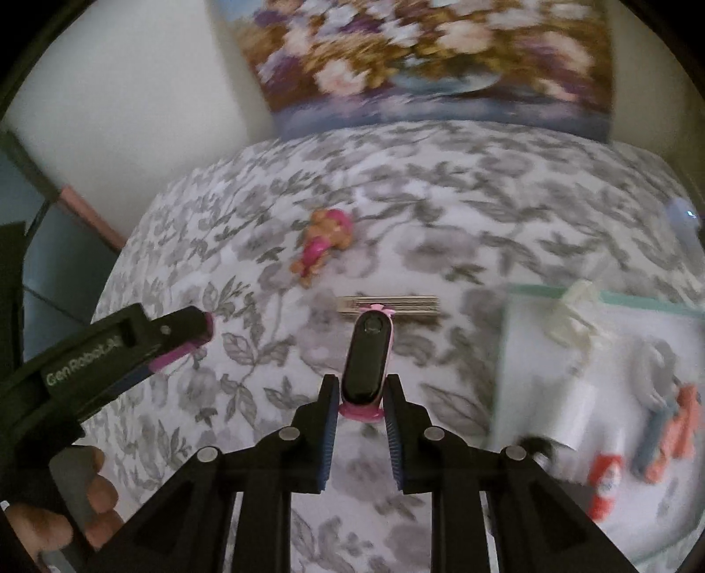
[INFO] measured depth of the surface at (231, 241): 34.6 centimetres
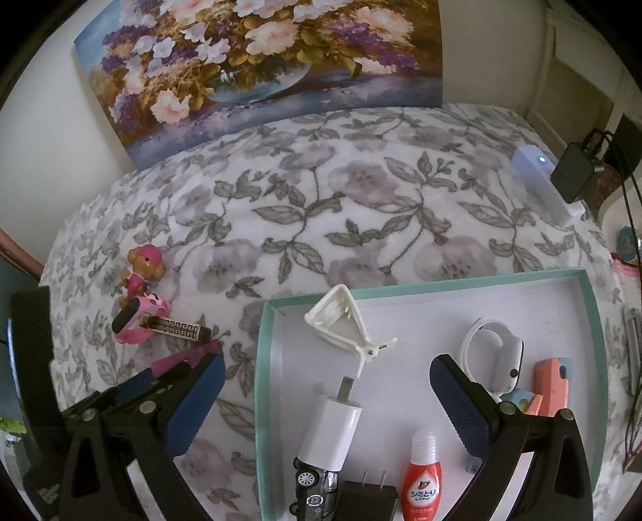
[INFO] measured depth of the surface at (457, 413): 7.5 centimetres
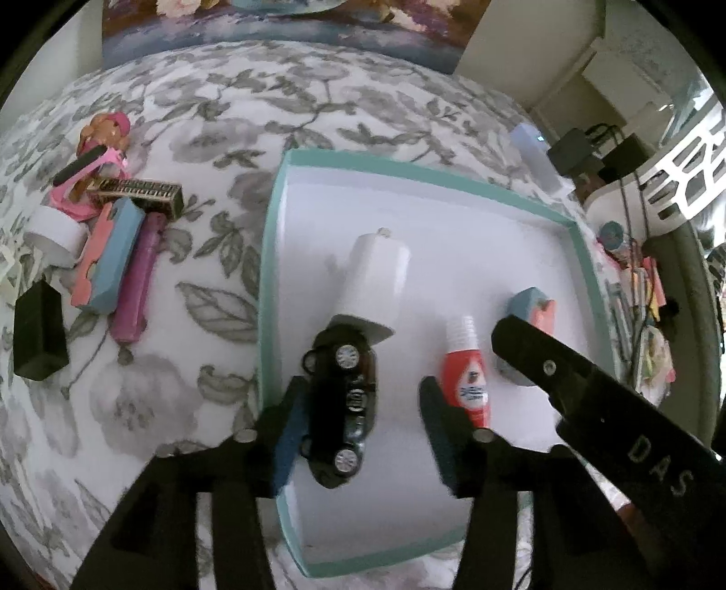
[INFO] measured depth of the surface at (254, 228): 16.0 centimetres
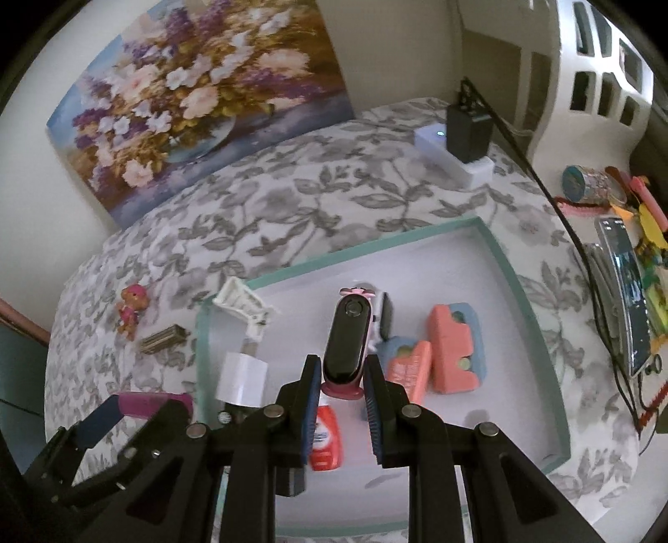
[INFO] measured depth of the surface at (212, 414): 21.0 centimetres
